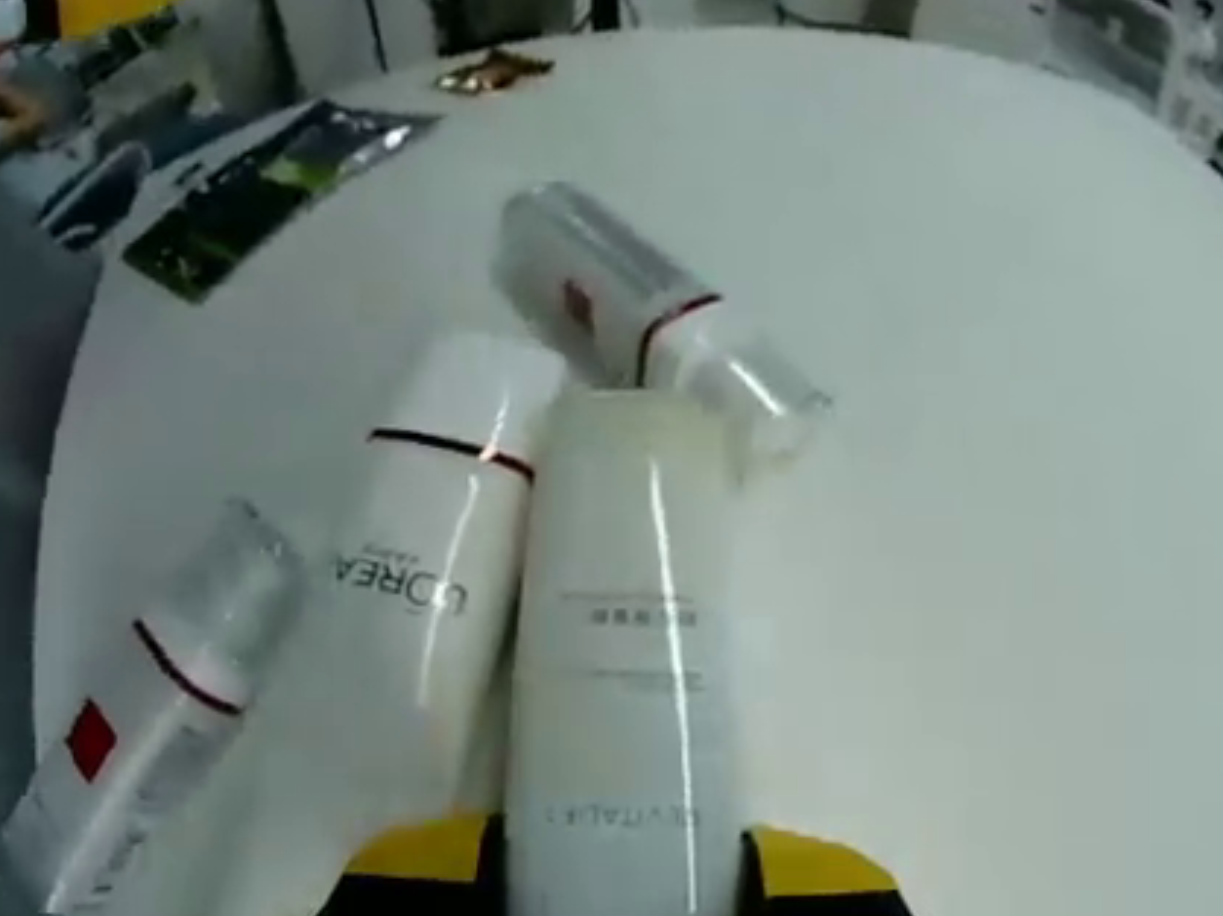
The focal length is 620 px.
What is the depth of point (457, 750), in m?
0.113
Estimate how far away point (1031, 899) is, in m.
0.112
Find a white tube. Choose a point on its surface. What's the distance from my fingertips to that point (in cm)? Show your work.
Where the fingertips would meet: pixel (677, 797), depth ≈ 12.8 cm
White tube: pixel (624, 820), depth ≈ 8.6 cm
Ahead = object depth - fingertip depth = 8.6 - 12.8 = -4.2 cm
Right of the fingertips ≈ -1.1 cm
Down from the fingertips ≈ -1.4 cm
Straight-line distance = sqrt(ahead^2 + right^2 + down^2) = sqrt((-4.2)^2 + (-1.1)^2 + (-1.4)^2) = 4.6 cm
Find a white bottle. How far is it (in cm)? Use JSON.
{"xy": [583, 279], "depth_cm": 16.5}
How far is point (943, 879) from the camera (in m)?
0.117
